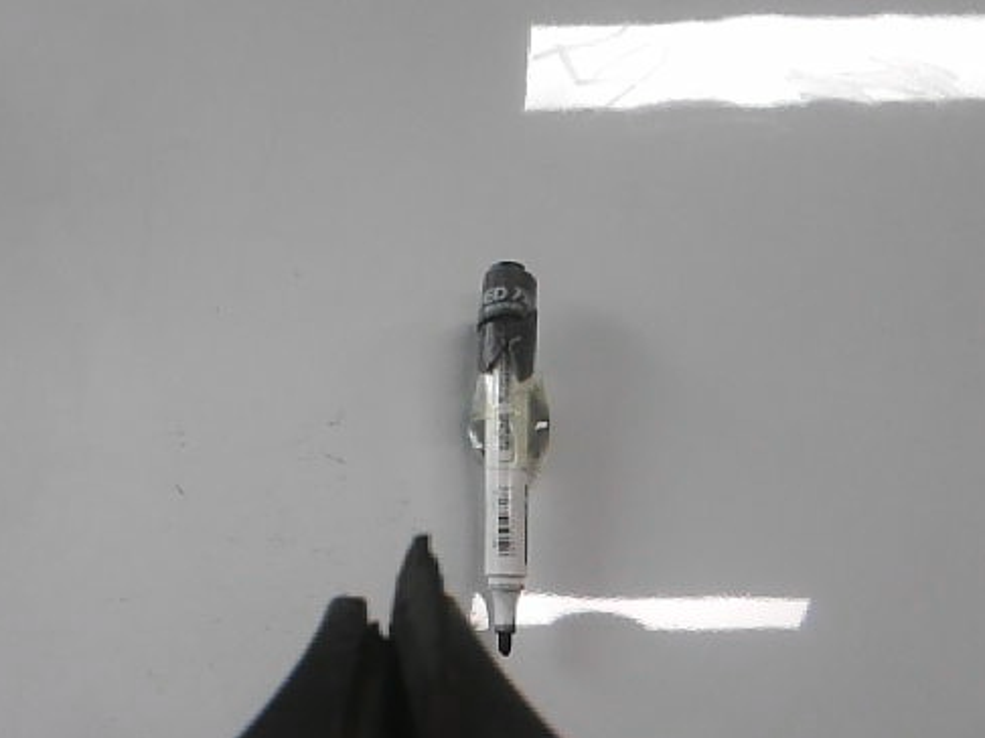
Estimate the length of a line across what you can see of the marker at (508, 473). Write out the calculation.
Real span ≈ 13.6 cm
Opposite edges: (508, 262), (508, 651)
Span in the image = 651 - 262 = 389 px
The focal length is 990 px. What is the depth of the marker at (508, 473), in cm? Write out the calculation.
Depth = focal length * real span / span in the image = 990 * 13.6 / 389 = 34.6 cm
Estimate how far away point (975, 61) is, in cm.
40.4
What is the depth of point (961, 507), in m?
0.362
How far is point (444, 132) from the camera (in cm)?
39.7
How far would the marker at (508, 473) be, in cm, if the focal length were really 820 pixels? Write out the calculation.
Depth = focal length * real span / span in the image = 820 * 13.6 / 389 = 28.7 cm
